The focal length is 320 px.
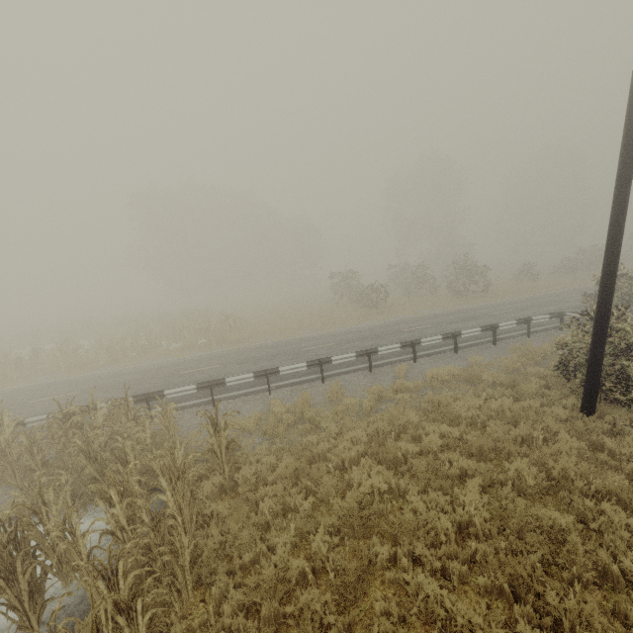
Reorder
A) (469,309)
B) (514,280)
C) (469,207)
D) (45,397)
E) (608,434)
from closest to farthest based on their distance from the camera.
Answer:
(608,434)
(45,397)
(469,309)
(514,280)
(469,207)

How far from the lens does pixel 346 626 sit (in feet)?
13.4

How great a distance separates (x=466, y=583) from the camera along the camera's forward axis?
4.60 m

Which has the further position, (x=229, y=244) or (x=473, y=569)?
(x=229, y=244)

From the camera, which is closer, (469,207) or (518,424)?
(518,424)

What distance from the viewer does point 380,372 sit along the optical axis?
12586 millimetres

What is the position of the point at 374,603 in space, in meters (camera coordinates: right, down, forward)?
(0.82, 4.06, 4.47)

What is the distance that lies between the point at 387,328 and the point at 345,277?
1110cm

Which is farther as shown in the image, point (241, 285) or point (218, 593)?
point (241, 285)

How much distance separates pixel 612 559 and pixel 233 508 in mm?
6143

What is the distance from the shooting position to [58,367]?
19062mm

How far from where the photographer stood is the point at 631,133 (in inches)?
241

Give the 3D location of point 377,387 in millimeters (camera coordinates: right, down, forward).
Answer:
(1994, 2318, 10375)

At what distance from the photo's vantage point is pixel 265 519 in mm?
5891

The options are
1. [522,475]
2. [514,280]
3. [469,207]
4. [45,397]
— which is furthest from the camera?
[469,207]

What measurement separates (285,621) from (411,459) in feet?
13.2

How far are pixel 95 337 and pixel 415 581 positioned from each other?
34056mm

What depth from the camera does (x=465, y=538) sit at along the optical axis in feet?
17.4

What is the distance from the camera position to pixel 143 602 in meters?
3.82

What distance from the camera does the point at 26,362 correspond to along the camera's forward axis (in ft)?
66.5

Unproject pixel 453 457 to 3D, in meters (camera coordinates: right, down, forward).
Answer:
(2.94, 3.02, 6.79)

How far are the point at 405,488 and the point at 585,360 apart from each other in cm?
672
